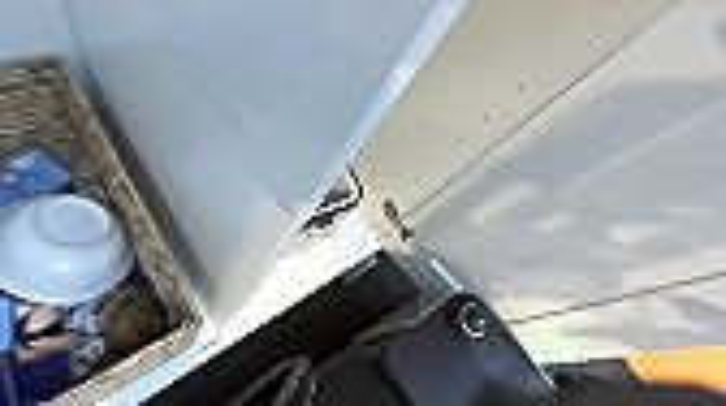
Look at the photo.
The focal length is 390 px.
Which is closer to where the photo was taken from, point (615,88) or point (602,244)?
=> point (615,88)
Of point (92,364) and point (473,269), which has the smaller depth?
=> point (92,364)
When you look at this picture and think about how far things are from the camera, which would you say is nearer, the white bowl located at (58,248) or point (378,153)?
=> the white bowl located at (58,248)
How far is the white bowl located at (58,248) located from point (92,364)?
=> approx. 17.7 centimeters
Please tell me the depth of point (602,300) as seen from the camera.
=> approx. 60.0 centimeters
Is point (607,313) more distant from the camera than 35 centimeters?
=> yes
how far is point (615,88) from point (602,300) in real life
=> approx. 33.3 centimeters
